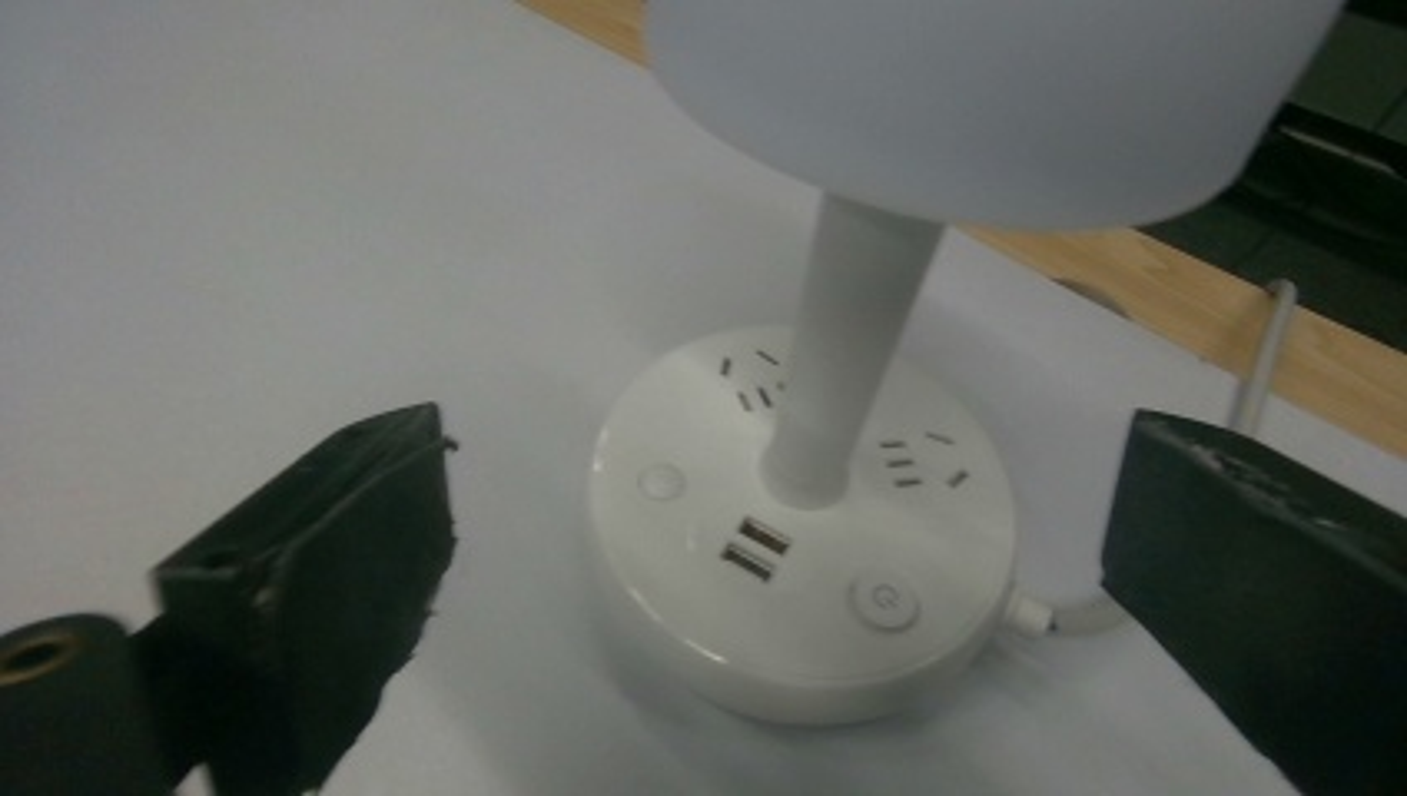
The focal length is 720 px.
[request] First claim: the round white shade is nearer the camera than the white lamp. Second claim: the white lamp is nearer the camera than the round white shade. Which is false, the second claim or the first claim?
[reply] The second claim.
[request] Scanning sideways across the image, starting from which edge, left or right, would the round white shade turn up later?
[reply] Left.
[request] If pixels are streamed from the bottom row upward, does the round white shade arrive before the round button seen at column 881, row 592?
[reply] No.
